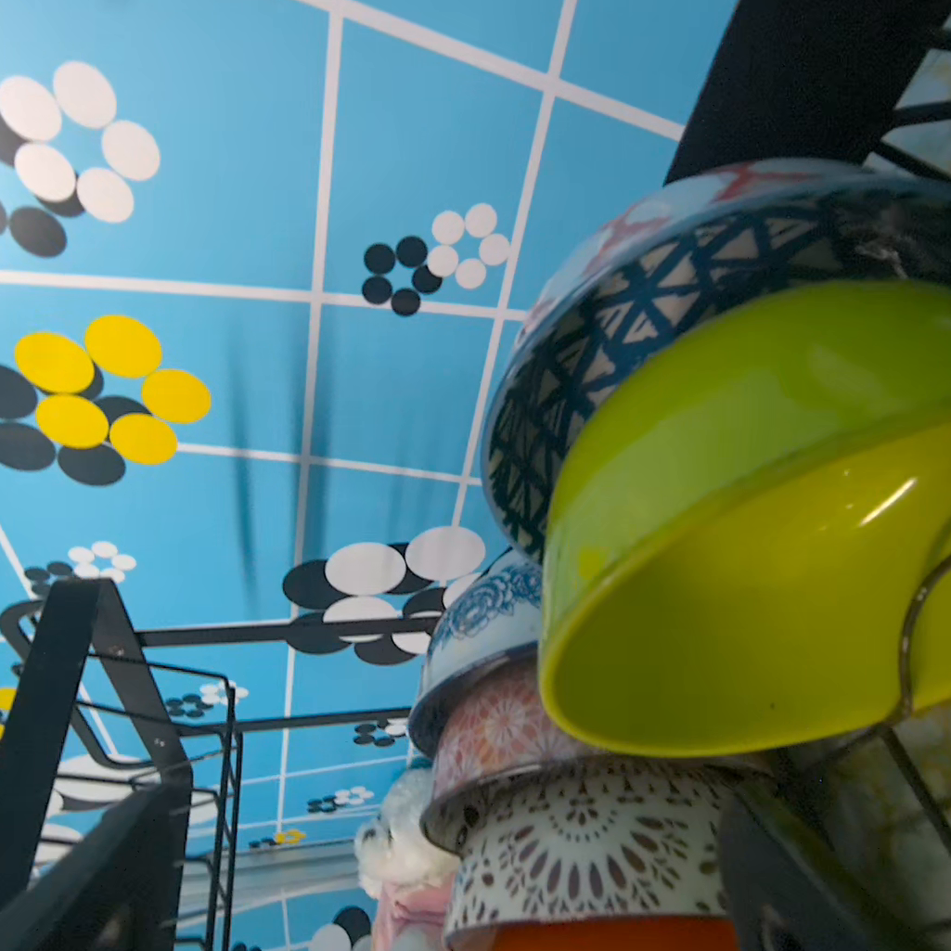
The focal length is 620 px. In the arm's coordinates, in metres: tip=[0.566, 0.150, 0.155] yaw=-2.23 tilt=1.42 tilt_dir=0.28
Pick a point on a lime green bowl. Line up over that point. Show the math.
Lime green bowl: pixel (853, 519)
Where the gripper would land: (429, 823)
Offset right in the image ≈ -0.027 m (measured parallel to the ground, though from here the point appears right of the landing spot)
Offset up in the image ≈ 0.049 m
Image right, in the arm's axes = (cos(yaw), sin(yaw)) = (cos(-2.23), sin(-2.23)) = (-0.612, -0.790)
Image up, in the arm's axes = (-sin(yaw), cos(yaw)) = (0.790, -0.612)
Move = offset right · image right + offset up · image up = -0.027 · (-0.612, -0.790) + 0.049 · (0.790, -0.612) = (0.055, -0.009) m
Target = tip + move = (0.566, 0.150) + (0.055, -0.009) = (0.621, 0.141) m
Length of the move = √(0.055² + (-0.009)²) = 0.056 m
Lined up before moving (within 0.02 m)? 0.056 ≥ 0.02, so no
